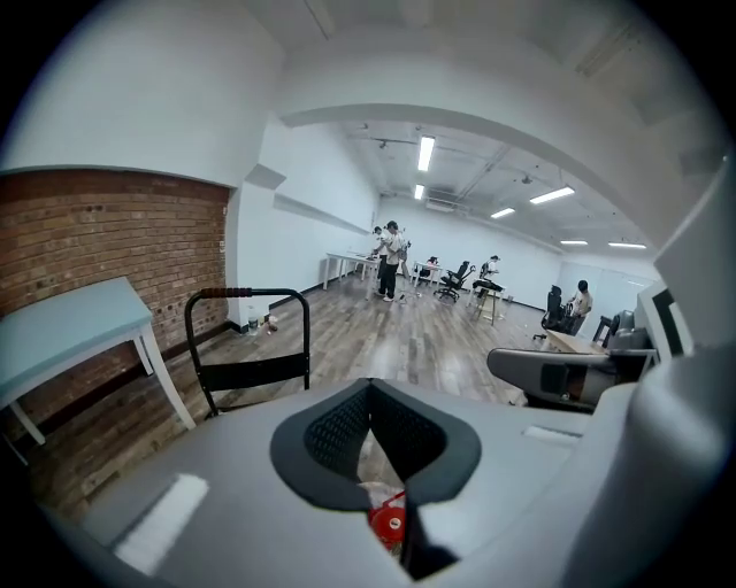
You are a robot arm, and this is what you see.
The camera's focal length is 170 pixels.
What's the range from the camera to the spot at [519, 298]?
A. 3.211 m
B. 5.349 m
B

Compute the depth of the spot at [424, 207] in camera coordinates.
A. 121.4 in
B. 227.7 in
B

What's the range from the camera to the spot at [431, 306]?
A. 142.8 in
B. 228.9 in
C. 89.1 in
A

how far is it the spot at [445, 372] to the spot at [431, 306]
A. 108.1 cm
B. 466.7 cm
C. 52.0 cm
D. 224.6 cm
D

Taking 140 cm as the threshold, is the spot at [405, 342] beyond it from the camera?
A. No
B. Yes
B

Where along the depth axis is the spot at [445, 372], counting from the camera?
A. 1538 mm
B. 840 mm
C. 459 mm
A

